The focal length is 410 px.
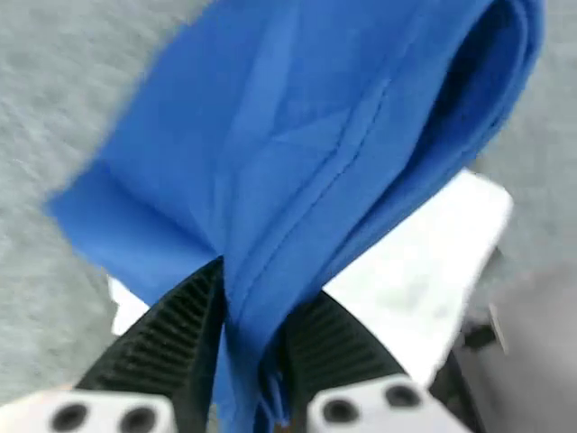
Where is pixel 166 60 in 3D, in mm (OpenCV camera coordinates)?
(-68, -87, 238)

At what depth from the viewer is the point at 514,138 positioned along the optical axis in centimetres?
28.4

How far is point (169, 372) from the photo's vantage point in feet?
0.279

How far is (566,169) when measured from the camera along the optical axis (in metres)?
0.294

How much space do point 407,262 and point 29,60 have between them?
0.263m

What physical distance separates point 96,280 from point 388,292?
191 millimetres

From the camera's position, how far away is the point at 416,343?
11.02 inches

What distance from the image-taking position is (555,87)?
27.8 cm

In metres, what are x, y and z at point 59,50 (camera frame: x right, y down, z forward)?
(-0.131, -0.094, 0.239)

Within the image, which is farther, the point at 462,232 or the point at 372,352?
the point at 462,232

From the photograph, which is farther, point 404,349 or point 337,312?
point 404,349

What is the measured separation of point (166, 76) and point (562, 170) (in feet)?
0.910

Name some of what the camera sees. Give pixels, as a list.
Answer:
- shirt [297, 144]

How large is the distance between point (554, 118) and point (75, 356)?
0.366 metres

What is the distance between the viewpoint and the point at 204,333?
0.098m

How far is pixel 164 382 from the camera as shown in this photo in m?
0.082

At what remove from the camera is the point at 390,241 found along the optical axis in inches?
10.53
